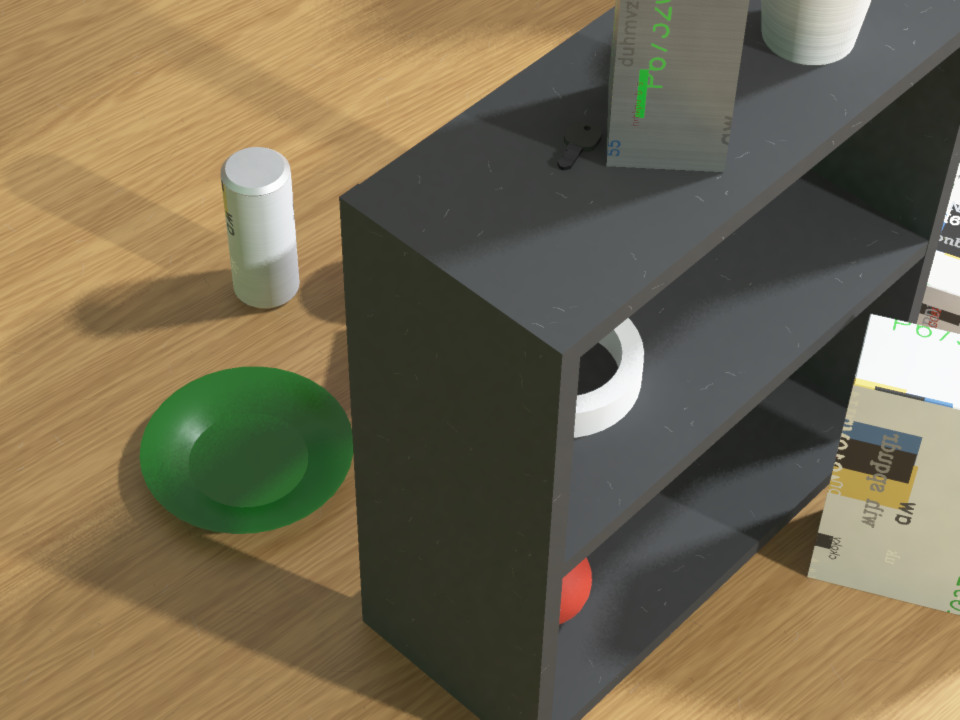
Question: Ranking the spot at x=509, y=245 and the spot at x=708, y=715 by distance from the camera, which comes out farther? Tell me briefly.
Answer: The spot at x=708, y=715, I'd say.

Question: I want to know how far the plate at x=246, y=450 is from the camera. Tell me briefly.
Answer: About 4.9 feet.

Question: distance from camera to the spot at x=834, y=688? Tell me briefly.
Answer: 4.5 feet or so.

